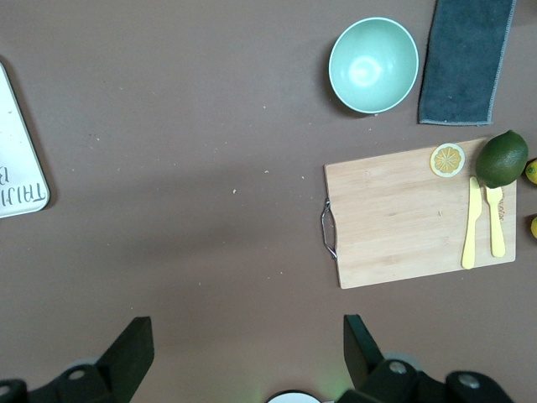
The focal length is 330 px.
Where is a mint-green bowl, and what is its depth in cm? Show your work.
Pixel: (373, 62)
Opposite edges: (373, 18), (373, 112)
Span in pixels = 112 - 18 = 94 px
True span ≈ 13.5 cm
Depth = focal length · true span / span in pixels = 330 · 13.5 / 94 = 47.4 cm
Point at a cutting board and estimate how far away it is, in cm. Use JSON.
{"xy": [399, 214], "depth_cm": 57.5}
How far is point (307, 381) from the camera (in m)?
0.672
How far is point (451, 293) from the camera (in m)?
0.624
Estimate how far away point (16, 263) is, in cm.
60.3
